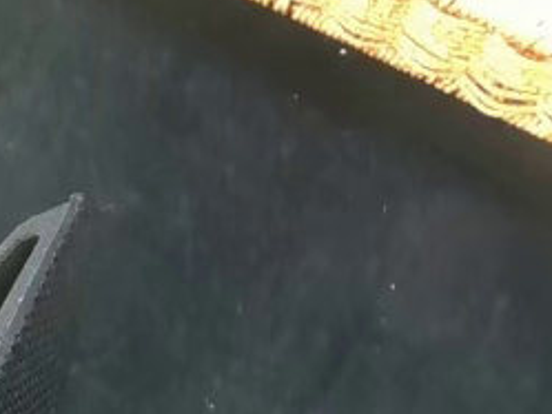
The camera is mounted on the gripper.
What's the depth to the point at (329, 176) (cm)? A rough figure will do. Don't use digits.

Twenty-seven centimetres.

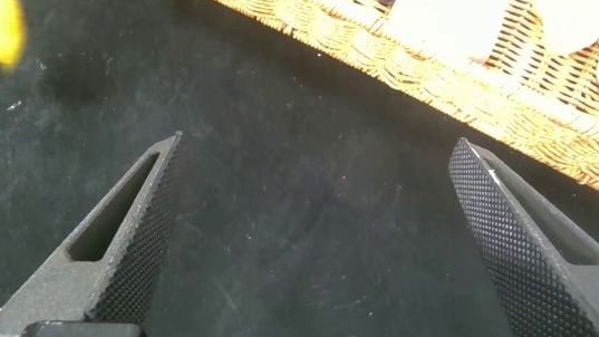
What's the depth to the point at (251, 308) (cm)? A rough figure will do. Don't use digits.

Twenty-four centimetres.

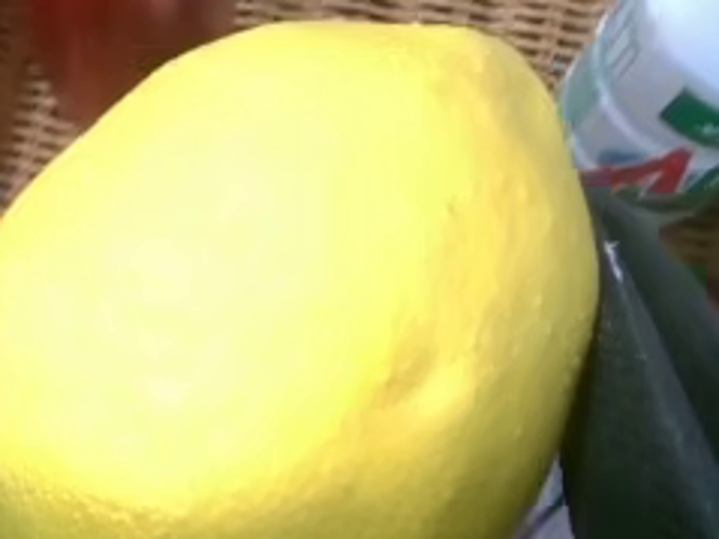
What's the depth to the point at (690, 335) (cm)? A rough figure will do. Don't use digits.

Ten centimetres.

